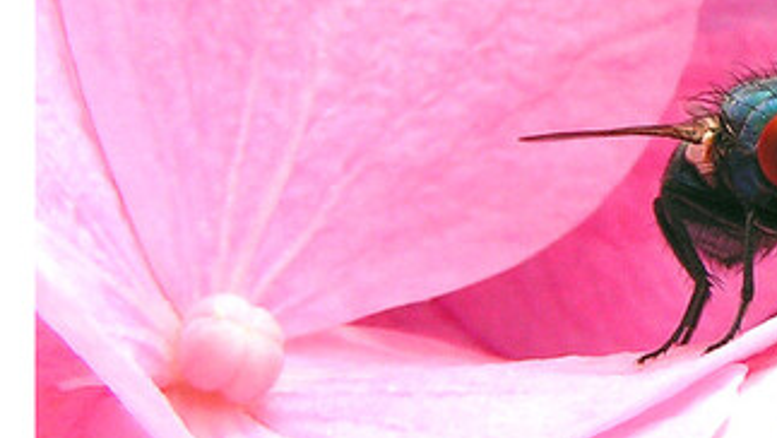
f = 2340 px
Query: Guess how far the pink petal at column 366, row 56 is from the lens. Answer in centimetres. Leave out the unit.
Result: 5.9
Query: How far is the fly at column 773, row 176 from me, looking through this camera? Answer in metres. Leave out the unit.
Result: 0.054
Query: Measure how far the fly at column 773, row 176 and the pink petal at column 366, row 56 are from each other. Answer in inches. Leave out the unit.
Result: 0.4
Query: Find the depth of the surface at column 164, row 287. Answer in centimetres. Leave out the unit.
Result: 5.5
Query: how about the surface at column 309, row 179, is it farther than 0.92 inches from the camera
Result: yes
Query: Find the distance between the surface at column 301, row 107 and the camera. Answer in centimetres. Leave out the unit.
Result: 5.8
